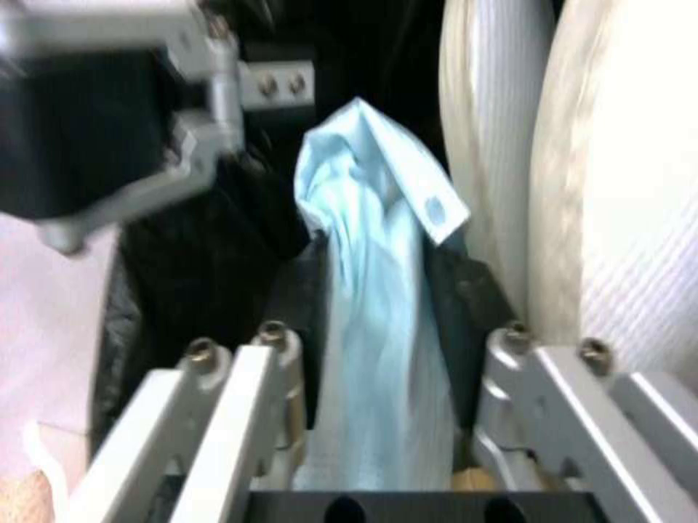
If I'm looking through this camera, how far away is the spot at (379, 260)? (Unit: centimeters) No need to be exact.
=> 13
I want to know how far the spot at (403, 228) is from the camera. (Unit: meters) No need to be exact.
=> 0.13
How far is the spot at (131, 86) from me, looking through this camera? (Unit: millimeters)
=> 125
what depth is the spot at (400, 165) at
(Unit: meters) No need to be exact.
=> 0.13
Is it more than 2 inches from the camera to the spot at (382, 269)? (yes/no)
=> yes
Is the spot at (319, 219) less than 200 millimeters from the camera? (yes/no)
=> yes
